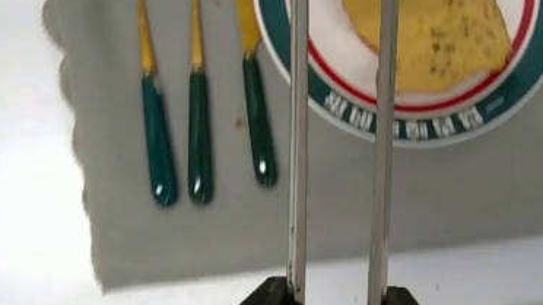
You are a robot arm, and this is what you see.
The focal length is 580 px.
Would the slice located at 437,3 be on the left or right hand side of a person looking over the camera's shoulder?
Right
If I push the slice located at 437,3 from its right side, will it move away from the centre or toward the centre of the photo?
Toward the centre
